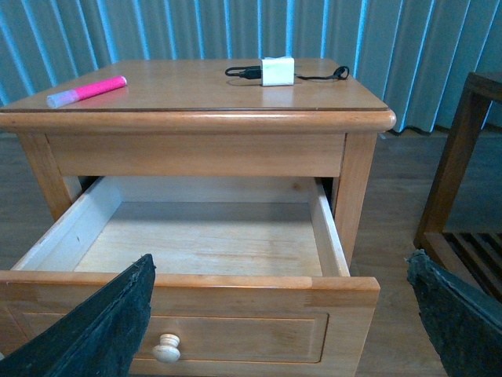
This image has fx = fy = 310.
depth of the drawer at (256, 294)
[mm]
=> Somewhere near 260 mm.
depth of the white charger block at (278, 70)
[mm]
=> Somewhere near 445 mm.
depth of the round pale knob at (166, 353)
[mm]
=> Somewhere near 278 mm.
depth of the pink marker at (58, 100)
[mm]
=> Somewhere near 371 mm.
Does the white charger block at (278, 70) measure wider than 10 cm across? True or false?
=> False.
